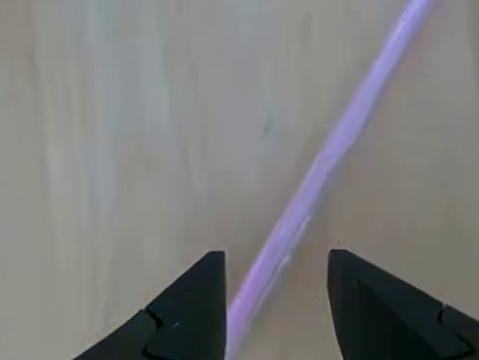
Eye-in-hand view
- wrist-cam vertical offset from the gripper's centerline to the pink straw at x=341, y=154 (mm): up: 19
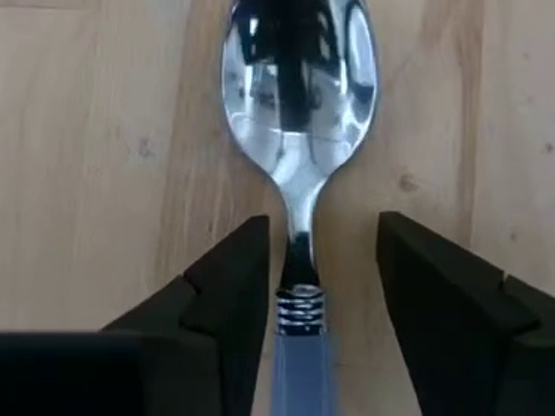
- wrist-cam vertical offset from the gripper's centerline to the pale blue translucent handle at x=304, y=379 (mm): down: 20
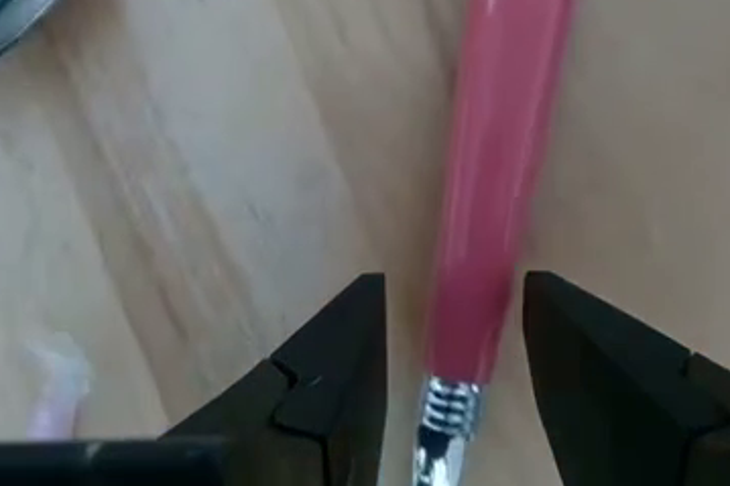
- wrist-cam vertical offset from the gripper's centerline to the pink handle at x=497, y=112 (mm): up: 29
